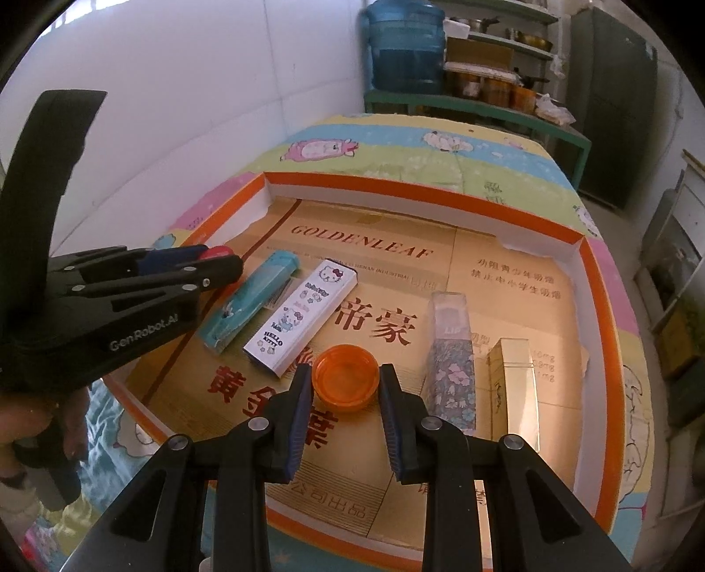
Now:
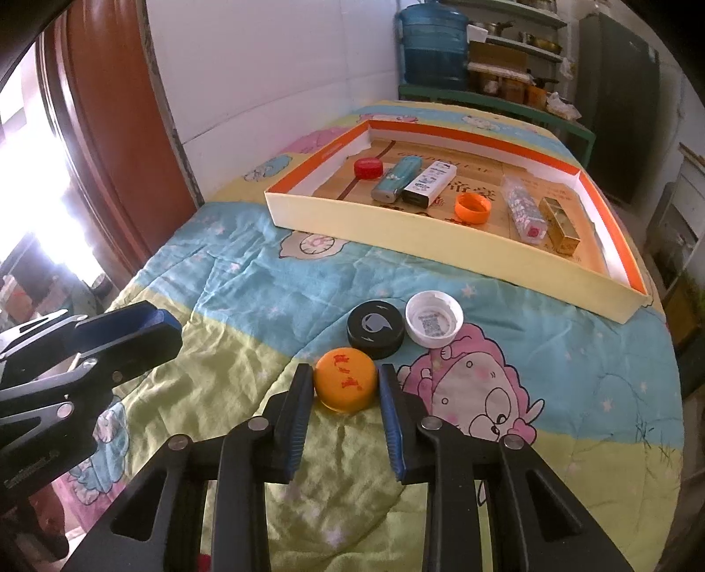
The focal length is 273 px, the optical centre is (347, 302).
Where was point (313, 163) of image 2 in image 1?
hidden
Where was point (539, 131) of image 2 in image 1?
[525, 145]
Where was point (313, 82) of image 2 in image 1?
[224, 115]
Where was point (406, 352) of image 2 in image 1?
out of view
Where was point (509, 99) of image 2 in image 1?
[492, 102]
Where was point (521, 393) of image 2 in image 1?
out of view
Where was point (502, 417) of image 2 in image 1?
out of view
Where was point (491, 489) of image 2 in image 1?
on the gripper
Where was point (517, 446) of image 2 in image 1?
on the gripper
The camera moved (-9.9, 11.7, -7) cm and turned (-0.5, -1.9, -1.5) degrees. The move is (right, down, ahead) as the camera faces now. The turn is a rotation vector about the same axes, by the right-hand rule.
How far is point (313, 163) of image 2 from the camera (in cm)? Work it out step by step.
Match in image 1: hidden, so can't triangulate
Depth ≈ 23.6 cm
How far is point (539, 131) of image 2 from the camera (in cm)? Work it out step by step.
Match in image 1: (525, 145)
Lens distortion: too large to triangulate
Depth ≈ 43.6 cm
